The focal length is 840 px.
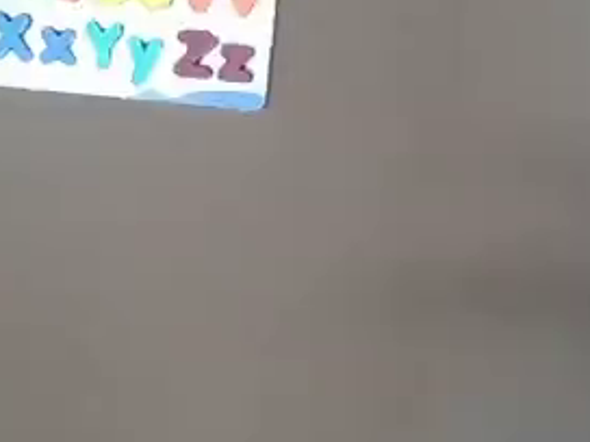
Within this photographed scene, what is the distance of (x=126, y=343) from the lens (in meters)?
0.635

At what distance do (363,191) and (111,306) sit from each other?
206 mm

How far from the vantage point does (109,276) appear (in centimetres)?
62.7

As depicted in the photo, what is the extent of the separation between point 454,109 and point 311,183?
114mm

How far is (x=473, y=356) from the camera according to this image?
628 millimetres

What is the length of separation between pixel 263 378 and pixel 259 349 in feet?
0.074

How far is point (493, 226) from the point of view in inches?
24.04

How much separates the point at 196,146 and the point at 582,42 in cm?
28.2

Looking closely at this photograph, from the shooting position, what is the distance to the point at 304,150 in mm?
605

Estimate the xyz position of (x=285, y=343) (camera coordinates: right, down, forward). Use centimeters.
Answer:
(-0.7, 9.2, 63.1)

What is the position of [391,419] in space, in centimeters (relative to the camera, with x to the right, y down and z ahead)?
(7.4, 15.2, 63.9)

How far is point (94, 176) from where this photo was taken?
613 millimetres

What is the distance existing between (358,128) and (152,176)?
0.152m

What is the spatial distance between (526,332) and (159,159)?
299 millimetres

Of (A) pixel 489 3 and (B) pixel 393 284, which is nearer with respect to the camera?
(A) pixel 489 3

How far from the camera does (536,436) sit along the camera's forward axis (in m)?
0.638

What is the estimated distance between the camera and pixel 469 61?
0.590m

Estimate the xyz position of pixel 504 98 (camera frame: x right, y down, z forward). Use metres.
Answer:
(0.148, -0.087, 0.594)

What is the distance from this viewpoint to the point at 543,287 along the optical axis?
617 mm
